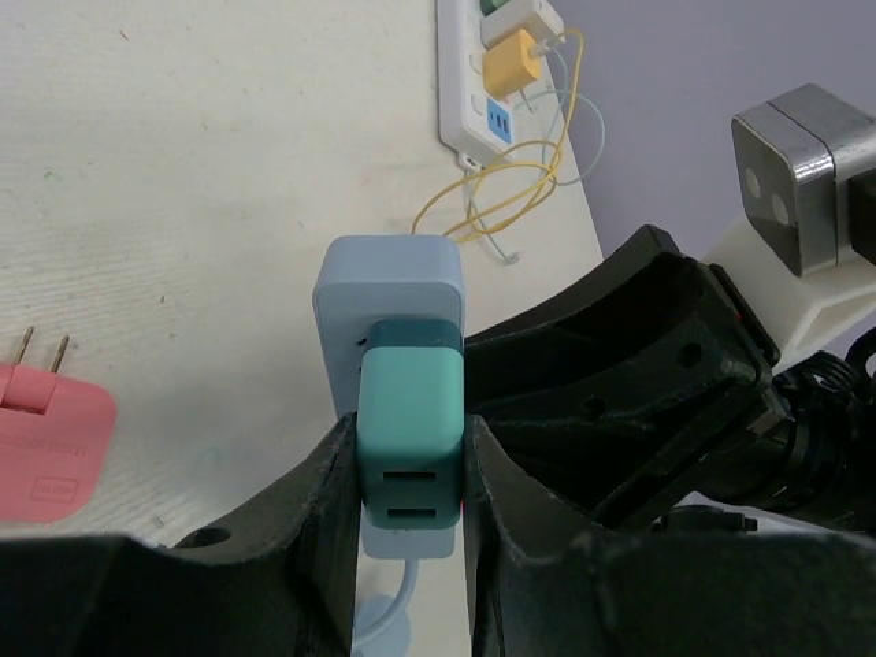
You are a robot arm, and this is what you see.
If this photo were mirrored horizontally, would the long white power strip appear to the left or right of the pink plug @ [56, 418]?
left

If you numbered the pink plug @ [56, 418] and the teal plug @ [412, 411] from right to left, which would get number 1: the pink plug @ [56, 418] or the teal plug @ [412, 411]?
the teal plug

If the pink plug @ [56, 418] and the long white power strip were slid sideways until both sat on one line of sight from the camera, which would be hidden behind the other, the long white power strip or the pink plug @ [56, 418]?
the long white power strip

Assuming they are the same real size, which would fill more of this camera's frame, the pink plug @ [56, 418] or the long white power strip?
the pink plug

